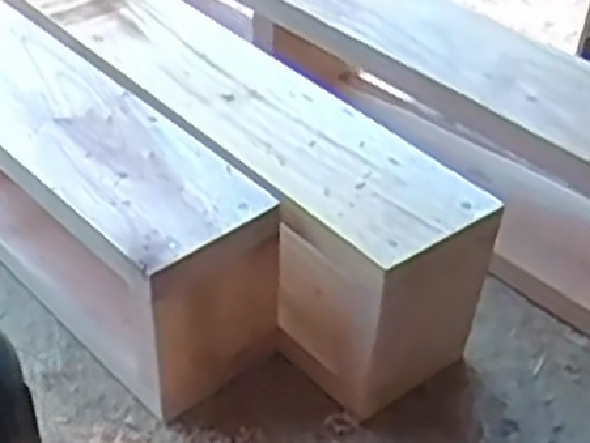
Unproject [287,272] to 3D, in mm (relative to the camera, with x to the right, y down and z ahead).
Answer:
(-6, 40, 764)

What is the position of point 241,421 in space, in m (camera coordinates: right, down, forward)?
(-0.038, 0.143, 0.692)

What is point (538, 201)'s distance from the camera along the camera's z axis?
0.815 metres

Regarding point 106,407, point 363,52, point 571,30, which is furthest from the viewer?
point 571,30

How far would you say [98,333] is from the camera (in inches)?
28.65

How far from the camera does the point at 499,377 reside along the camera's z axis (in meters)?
0.736

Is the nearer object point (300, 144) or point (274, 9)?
point (300, 144)

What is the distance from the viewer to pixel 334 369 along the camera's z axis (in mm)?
701

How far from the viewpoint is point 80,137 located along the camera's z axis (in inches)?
27.34

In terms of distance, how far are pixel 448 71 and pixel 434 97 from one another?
2.2 cm

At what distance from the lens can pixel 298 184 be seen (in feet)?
2.160

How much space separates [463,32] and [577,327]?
0.839ft

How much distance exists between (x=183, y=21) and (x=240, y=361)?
11.72 inches

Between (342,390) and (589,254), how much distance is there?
0.783 ft

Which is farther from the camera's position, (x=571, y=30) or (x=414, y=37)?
(x=571, y=30)

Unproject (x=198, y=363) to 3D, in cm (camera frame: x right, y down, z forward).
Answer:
(-6.8, 10.0, 67.8)

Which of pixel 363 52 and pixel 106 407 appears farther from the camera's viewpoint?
pixel 363 52

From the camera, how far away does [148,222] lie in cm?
62.8

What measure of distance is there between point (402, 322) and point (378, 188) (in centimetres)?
9.2

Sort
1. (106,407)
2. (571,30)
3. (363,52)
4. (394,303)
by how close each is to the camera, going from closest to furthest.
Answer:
(394,303), (106,407), (363,52), (571,30)

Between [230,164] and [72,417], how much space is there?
0.215 m

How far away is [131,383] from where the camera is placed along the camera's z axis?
704mm

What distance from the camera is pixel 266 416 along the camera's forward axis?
70.6cm
